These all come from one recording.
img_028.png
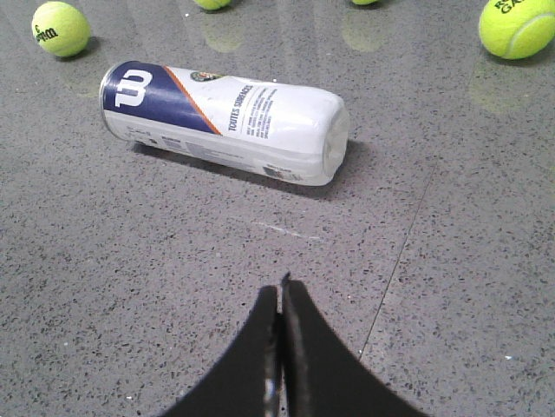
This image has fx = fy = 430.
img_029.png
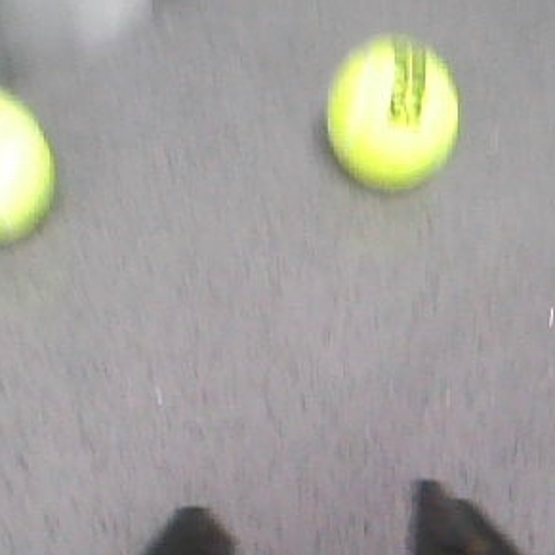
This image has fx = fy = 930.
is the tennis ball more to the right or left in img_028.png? right
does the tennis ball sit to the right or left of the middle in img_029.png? right
